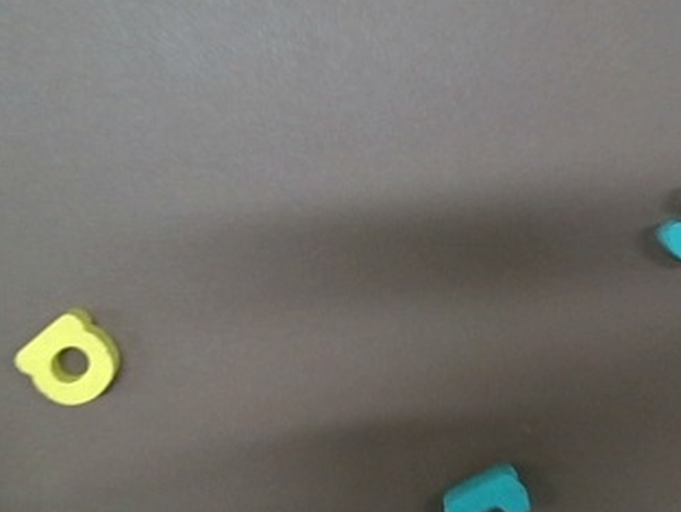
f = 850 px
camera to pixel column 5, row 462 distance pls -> 273 millimeters
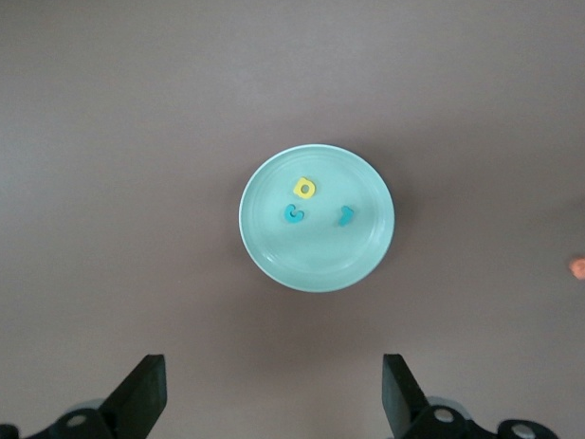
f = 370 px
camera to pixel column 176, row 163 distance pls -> 482 millimeters
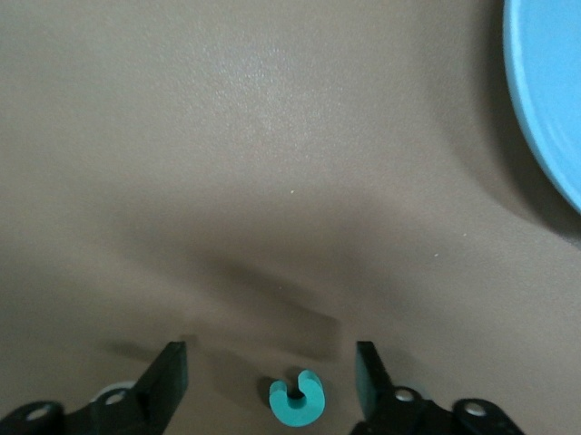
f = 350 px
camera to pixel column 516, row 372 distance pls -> 168 millimeters
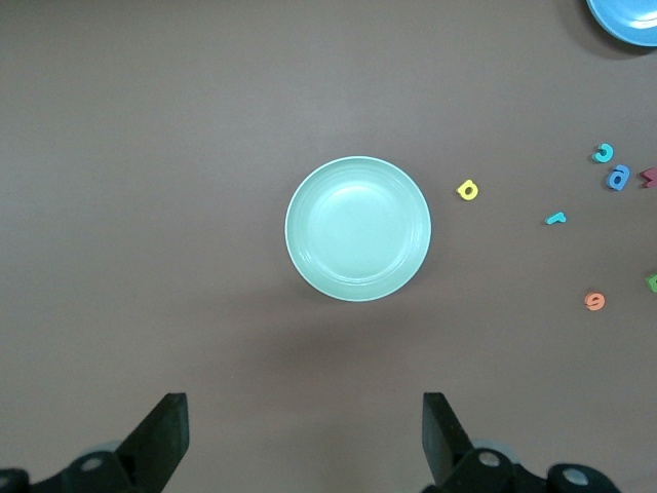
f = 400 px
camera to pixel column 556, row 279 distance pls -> 580 millimeters
